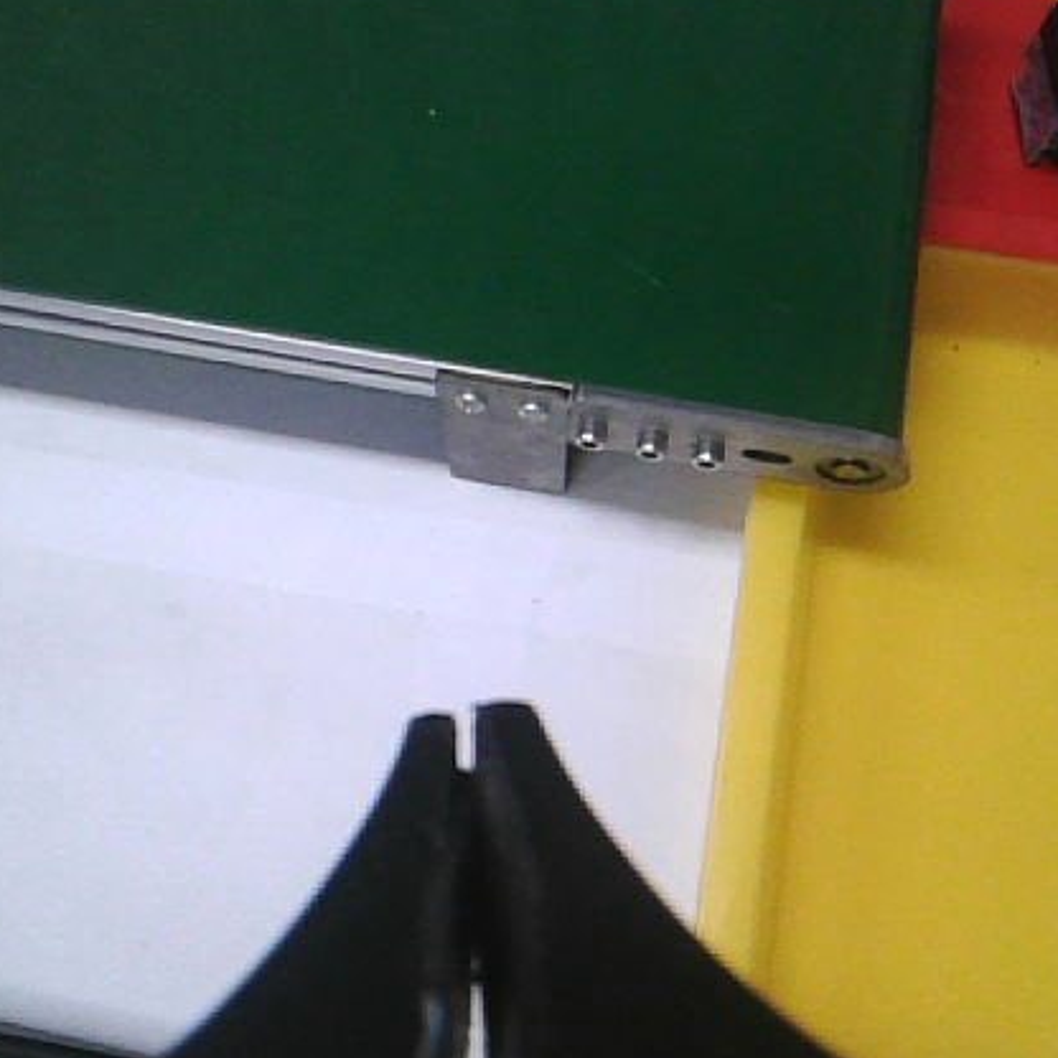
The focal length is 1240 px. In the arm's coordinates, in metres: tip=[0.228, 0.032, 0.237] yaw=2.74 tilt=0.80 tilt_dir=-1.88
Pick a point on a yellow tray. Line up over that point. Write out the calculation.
Yellow tray: at (998, 850)
Spot straight below the gripper: (576, 955)
Error right in the picture ≈ 0.107 m
Error up in the picture ≈ 0.021 m
Picture right, in the arm's axes = (cos(yaw), sin(yaw)) = (cos(2.74), sin(2.74)) = (-0.920, 0.391)
Picture up, in the arm's axes = (-sin(yaw), cos(yaw)) = (-0.391, -0.920)
Move = error right × picture right + error up × picture up = 0.107 × (-0.920, 0.391) + 0.021 × (-0.391, -0.920) = (-0.107, 0.023) m
Target = tip + move = (0.228, 0.032) + (-0.107, 0.023) = (0.121, 0.055) m
Length of the move = √((-0.107)² + 0.023²) = 0.109 m
Lined up before moving (within 0.02 m)? 0.109 ≥ 0.02, so no
